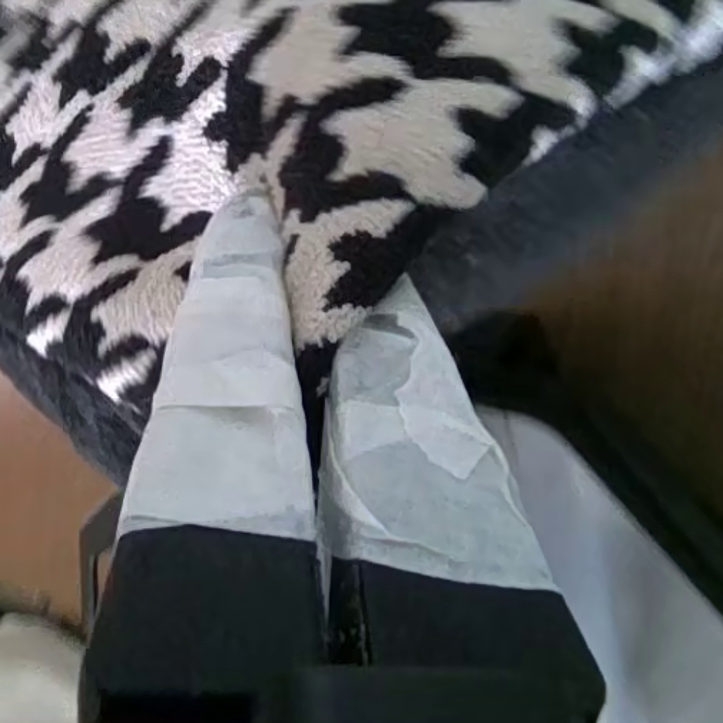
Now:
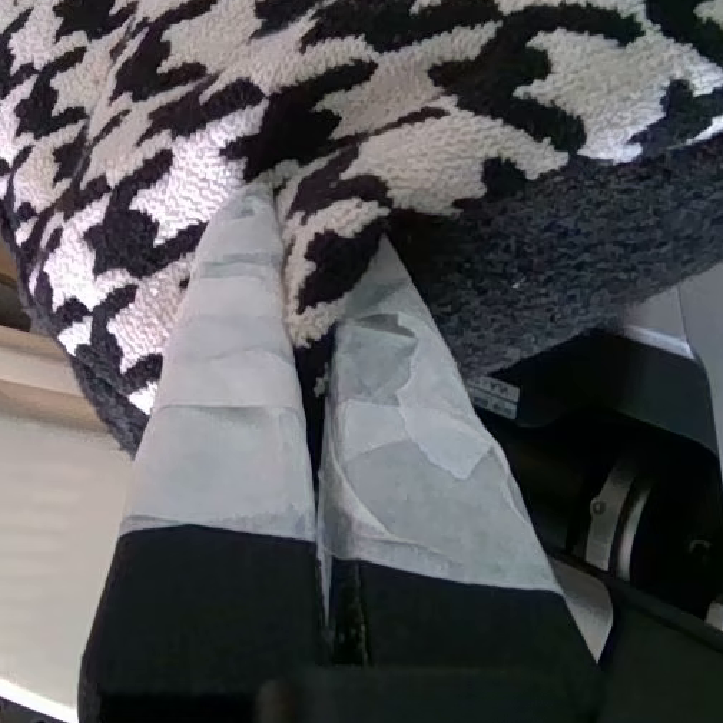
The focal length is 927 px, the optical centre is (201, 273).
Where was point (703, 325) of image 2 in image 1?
out of view
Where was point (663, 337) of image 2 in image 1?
out of view
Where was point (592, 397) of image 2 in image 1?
out of view
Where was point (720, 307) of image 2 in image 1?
out of view
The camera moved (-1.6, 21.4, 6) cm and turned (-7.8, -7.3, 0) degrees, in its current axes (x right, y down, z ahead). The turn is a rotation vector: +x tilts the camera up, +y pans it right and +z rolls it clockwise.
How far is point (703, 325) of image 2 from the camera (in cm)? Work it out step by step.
Match in image 1: out of view, so can't triangulate
Depth ≈ 42.4 cm
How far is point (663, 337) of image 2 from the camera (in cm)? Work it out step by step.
Match in image 1: out of view, so can't triangulate
Depth ≈ 43.9 cm
